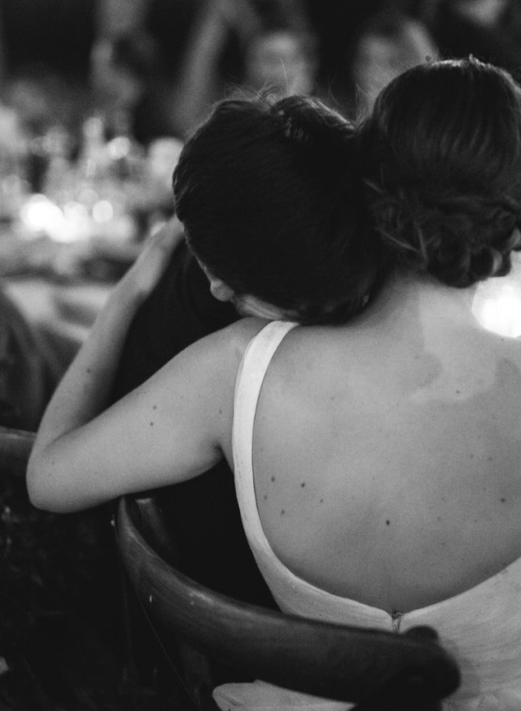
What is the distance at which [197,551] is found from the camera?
1128 mm

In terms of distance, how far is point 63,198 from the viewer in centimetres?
382

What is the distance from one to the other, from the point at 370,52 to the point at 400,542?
12.1 feet

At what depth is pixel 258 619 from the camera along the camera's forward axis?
817 mm

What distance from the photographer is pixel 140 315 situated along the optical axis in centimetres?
123

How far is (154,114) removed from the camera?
5.72m

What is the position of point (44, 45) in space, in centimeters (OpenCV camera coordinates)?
(-204, -294, 821)

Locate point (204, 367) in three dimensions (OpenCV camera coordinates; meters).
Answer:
(-0.06, 0.01, 0.98)

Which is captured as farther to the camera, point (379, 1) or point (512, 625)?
point (379, 1)

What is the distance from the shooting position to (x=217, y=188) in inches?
36.6

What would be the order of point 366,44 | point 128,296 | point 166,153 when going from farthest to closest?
point 366,44
point 166,153
point 128,296

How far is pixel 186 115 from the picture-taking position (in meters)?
6.78

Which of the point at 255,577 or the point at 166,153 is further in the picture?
the point at 166,153

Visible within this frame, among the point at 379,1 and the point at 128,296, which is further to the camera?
the point at 379,1

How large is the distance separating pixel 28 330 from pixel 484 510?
1.82 meters

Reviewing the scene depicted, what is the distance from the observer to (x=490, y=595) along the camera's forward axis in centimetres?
102

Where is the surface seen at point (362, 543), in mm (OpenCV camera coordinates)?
(116, 213, 993)

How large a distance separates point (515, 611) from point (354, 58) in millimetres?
7621

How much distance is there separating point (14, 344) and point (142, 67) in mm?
3702

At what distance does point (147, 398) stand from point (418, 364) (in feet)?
1.01

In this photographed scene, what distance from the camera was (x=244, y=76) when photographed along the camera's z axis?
7.64 m

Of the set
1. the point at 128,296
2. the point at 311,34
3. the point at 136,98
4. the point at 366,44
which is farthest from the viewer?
the point at 311,34

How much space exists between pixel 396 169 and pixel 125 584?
0.73 meters
